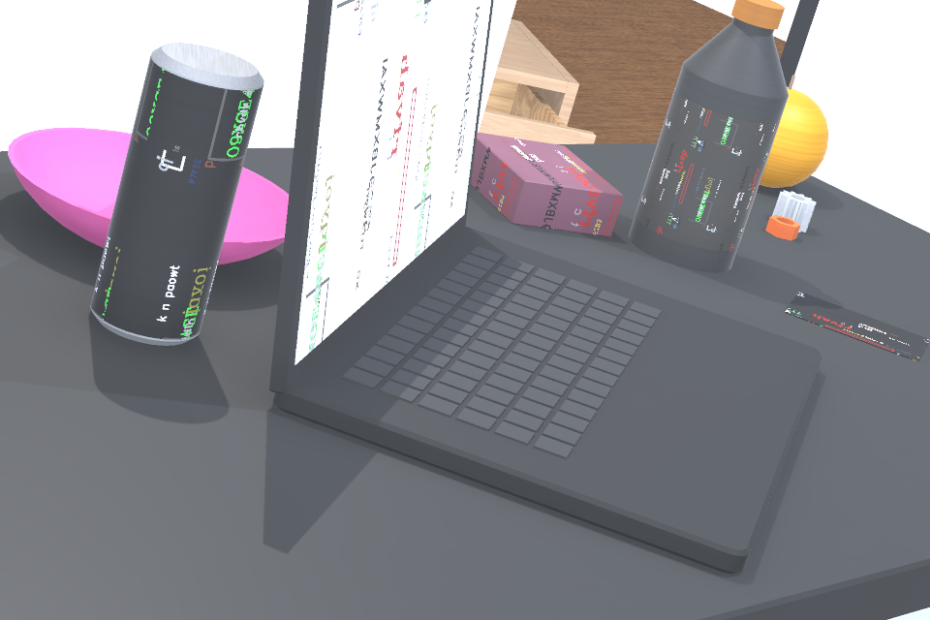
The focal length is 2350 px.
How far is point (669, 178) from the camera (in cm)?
145.0
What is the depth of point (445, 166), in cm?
129.0
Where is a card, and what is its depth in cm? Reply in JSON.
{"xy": [857, 325], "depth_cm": 144.3}
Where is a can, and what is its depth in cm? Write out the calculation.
Location: (176, 193)
Edges: (139, 341), (212, 47)
Span in the image = √((212 − 139)² + (341 − 47)²) = 303 px
Actual span ≈ 14.0 cm
Distance from the camera = focal length × actual span / span in the image = 2350 × 14.0 / 303 = 108.6 cm
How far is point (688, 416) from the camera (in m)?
1.175
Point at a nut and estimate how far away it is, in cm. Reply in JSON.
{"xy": [783, 228], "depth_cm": 158.5}
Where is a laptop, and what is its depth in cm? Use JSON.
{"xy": [501, 315], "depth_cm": 123.6}
